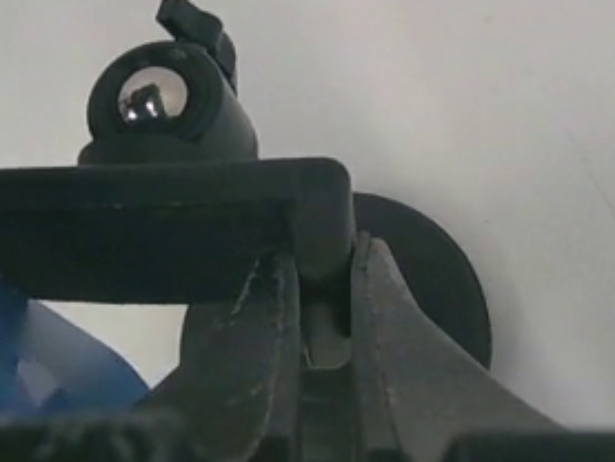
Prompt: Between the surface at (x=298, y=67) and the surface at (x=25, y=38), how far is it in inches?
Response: 5.8

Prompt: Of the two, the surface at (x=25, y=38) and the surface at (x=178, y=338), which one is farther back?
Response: surface at (x=25, y=38)

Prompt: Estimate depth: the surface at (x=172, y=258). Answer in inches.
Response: 6.3

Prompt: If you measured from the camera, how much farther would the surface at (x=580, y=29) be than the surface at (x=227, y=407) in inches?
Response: 10.3

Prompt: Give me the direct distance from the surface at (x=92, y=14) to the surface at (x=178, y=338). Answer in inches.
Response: 7.1

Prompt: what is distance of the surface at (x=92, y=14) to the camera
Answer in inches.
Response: 16.7

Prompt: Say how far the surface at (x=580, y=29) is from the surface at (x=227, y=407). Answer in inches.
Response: 11.9

